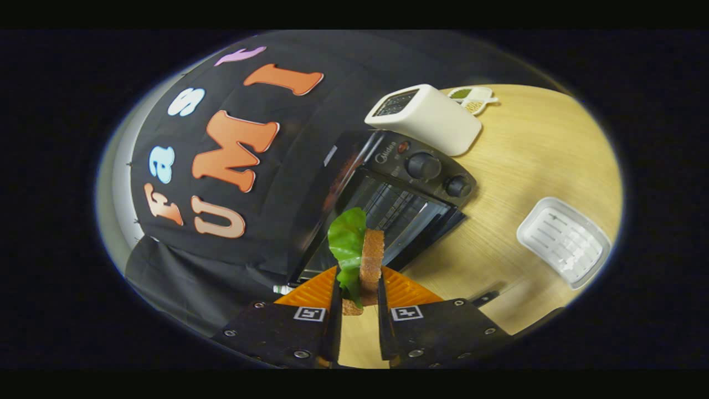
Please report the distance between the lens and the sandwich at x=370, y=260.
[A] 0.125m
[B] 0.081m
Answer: A
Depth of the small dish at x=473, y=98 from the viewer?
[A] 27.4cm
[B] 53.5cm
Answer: A
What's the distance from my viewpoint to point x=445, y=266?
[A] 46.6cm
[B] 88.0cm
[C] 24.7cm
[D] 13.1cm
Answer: C
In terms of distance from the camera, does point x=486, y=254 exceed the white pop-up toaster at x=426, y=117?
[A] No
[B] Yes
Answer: A
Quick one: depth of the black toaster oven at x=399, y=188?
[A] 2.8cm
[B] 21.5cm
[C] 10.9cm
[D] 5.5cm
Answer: B
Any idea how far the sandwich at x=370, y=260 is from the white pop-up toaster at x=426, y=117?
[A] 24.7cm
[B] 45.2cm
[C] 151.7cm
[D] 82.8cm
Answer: A
